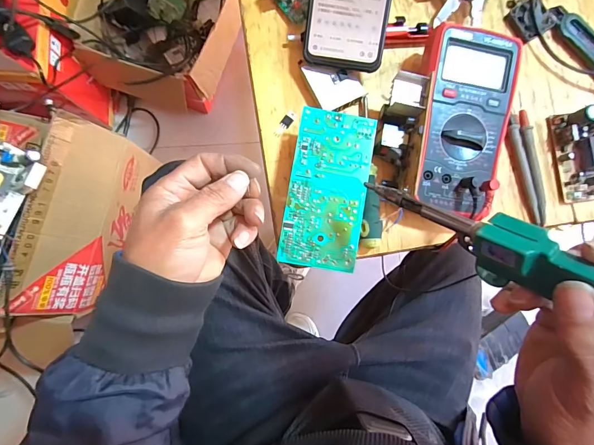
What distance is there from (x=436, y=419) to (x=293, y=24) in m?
0.53

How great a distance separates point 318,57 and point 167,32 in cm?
66.4

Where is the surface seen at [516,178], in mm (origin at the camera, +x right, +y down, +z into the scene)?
(242, -48, 385)

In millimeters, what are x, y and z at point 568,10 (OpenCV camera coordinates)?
(311, -244, 401)

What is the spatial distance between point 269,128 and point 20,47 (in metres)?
0.54

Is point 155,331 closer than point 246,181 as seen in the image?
Yes

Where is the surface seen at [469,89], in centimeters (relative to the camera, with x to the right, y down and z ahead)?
(16.7, -12.8, 34.1)

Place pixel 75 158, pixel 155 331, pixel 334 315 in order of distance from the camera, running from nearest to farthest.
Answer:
pixel 155 331, pixel 75 158, pixel 334 315

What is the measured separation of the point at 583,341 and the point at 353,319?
544 mm

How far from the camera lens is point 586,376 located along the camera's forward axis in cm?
17.2

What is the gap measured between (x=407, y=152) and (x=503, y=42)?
13.8 centimetres

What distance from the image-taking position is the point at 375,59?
0.35 metres

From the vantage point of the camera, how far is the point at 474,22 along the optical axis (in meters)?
0.38

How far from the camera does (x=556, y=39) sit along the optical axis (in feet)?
1.30

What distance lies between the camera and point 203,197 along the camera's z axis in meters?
0.27

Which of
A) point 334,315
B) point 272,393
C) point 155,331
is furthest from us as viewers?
point 334,315

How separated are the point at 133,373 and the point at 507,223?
10.19 inches

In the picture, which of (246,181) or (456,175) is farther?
(456,175)

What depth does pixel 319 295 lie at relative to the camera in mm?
900

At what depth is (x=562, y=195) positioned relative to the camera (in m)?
0.38

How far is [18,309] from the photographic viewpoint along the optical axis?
55.2 cm

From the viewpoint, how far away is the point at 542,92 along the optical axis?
1.291 feet

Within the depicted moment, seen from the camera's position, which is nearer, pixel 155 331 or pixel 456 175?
pixel 155 331
